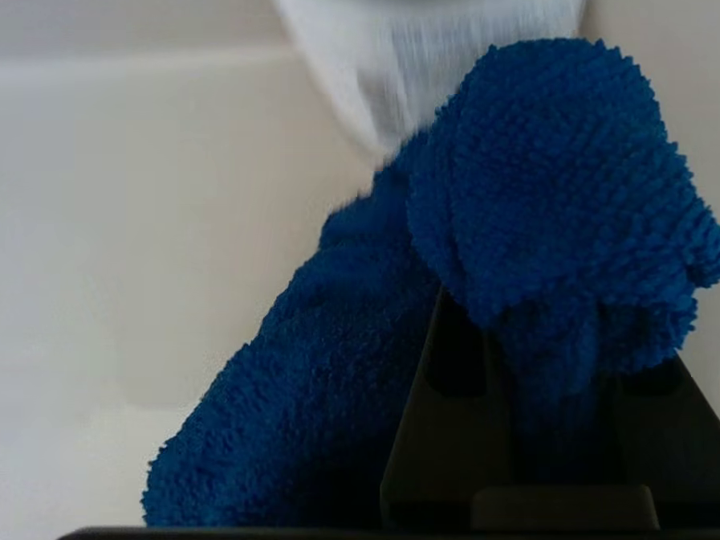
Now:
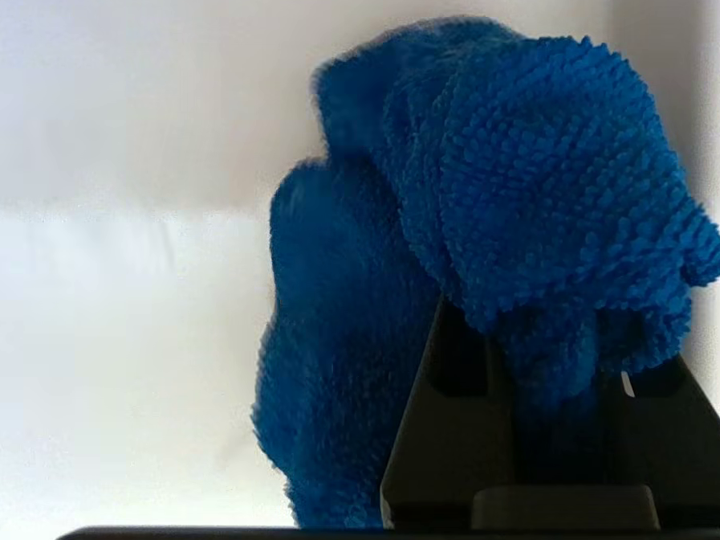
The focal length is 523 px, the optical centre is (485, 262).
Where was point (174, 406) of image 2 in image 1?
out of view
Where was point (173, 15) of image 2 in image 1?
[33, 352]
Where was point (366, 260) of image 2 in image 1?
moved
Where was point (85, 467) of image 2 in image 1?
out of view
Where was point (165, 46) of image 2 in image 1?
[23, 386]
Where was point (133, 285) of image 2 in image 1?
out of view
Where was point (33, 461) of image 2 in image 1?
out of view
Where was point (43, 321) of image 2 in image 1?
out of view
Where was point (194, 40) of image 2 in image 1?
[52, 373]
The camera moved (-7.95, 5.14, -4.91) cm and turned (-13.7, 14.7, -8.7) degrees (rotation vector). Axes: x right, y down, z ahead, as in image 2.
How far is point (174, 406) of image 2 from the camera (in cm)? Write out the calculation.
Same point in image 1: out of view, so can't triangulate
Depth by eye ~ 17.6 cm
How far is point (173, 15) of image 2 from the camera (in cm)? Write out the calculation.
Same point in image 1: (33, 352)
Lens distortion: small
Corrected for the turn = (33, 352) rotated by (13.7, -14.7, 8.7) degrees = (-281, 129)
Parallax in x = -281 - 173 = -454 px
Pixels from centre = -281 - 485 = -766 px
Depth = (focal length * move right - pixels from centre * move ahead) / parallax = (523 * (-7.95) - (-766) * (-4.91)) / (-454) = (-4157.85 - 3761.06) / (-454) = -7918.91 / (-454) = 17.4 cm
